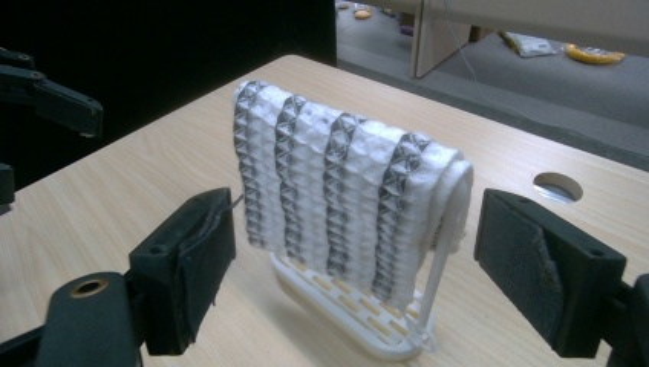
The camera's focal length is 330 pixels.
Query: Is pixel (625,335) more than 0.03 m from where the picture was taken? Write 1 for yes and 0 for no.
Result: 1
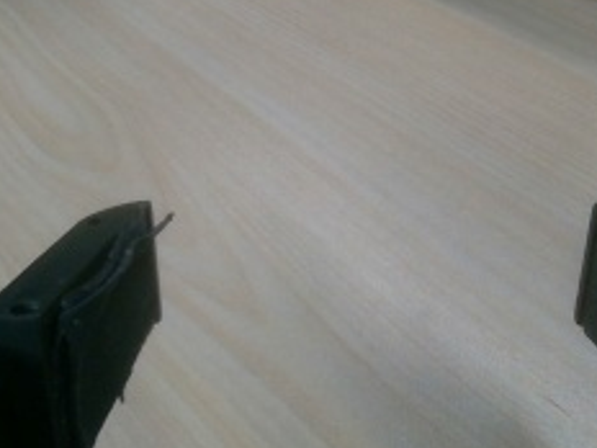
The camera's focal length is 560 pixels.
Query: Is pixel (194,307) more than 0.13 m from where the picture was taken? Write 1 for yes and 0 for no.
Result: 1
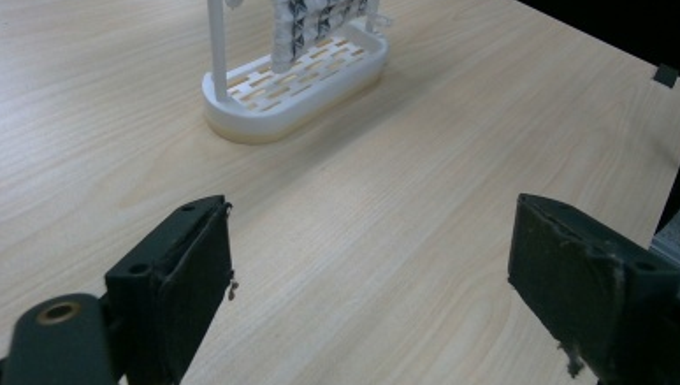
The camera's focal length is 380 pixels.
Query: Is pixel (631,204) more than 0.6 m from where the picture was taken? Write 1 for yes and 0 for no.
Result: 0
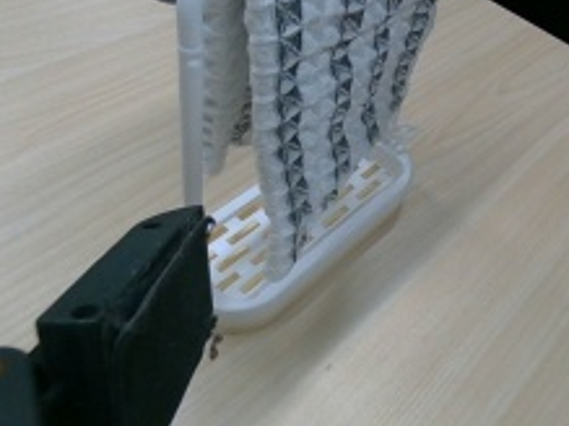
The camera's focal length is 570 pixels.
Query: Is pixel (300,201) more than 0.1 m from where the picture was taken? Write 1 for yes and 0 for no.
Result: 1
